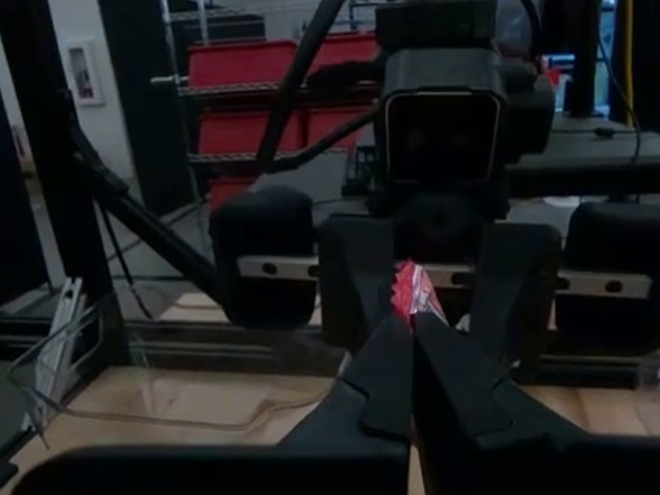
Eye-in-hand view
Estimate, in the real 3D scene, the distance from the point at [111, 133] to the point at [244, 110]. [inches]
95.7
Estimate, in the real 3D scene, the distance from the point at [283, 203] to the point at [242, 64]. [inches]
95.5
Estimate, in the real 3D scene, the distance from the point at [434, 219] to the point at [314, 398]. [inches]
12.8
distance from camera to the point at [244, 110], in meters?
2.521
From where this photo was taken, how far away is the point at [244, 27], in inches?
127.3
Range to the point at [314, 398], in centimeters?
49.0
